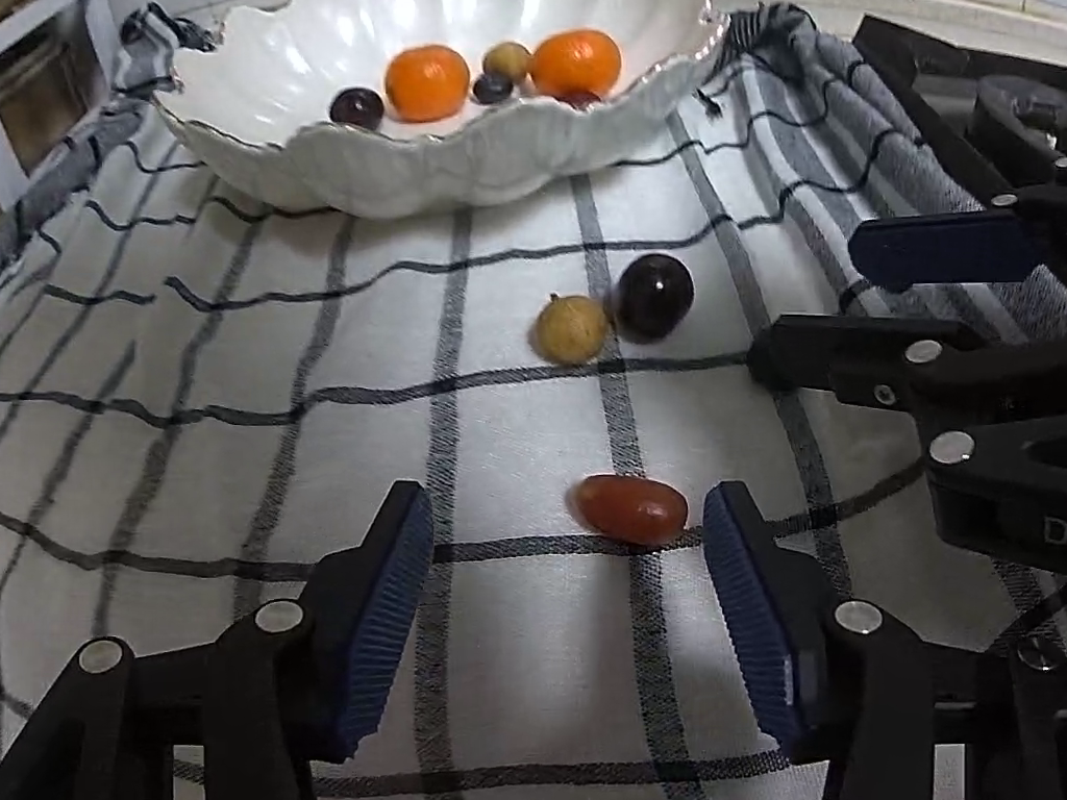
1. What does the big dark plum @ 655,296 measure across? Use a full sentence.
The estimated width of the big dark plum @ 655,296 is 3.1 cm.
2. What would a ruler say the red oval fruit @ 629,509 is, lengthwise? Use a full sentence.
Along its longest axis, the red oval fruit @ 629,509 measures 3.3 cm.
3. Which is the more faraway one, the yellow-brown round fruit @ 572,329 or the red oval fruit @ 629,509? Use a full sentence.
For the yellow-brown round fruit @ 572,329 versus the red oval fruit @ 629,509, the deeper object is the yellow-brown round fruit.
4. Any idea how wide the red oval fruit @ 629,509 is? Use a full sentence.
The red oval fruit @ 629,509 is roughly 1.8 cm across.
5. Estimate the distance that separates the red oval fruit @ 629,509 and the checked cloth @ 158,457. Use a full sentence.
Measured point to point, the red oval fruit @ 629,509 and the checked cloth @ 158,457 are 15.7 cm apart.
